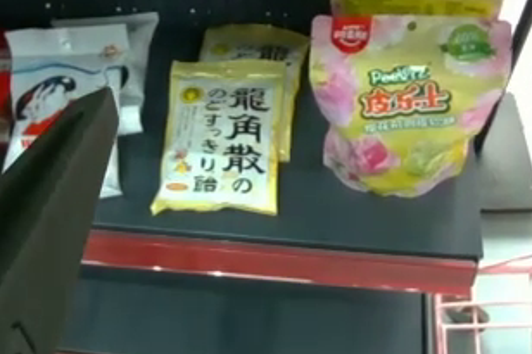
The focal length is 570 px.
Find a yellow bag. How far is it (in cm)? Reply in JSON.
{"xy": [218, 168], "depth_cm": 60.7}
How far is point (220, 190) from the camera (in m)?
0.594
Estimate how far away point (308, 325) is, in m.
0.927
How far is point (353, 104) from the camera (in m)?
0.520
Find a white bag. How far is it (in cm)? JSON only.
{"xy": [66, 59], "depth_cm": 65.2}
